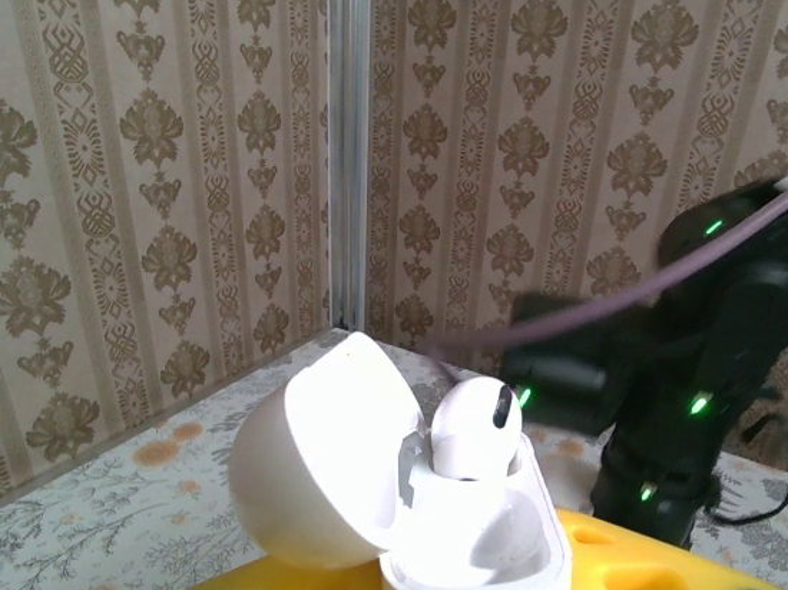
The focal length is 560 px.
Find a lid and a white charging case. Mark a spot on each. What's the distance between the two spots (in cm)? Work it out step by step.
Lid: at (313, 460), depth ≈ 5.1 cm
White charging case: at (476, 559), depth ≈ 6.3 cm
Gap in the image plane ≈ 2.1 cm
Depth gap = 6.3 − 5.1 = 1.2 cm
Distance = √(gap in the image plane² + depth gap²) = √(2.1² + 1.2²) = 2.4 cm
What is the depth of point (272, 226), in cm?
72.9
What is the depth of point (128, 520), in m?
0.47
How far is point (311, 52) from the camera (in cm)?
70.4
